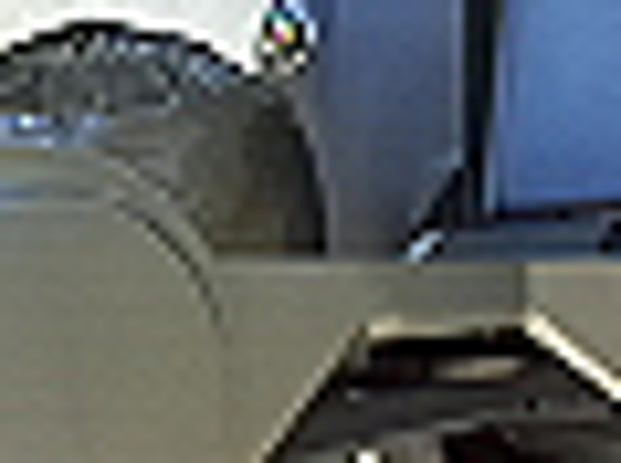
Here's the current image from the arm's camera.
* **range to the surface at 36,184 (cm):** 23.7
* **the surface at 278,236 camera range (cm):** 45.8
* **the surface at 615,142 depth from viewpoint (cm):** 58.9
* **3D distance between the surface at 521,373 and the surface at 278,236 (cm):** 13.0
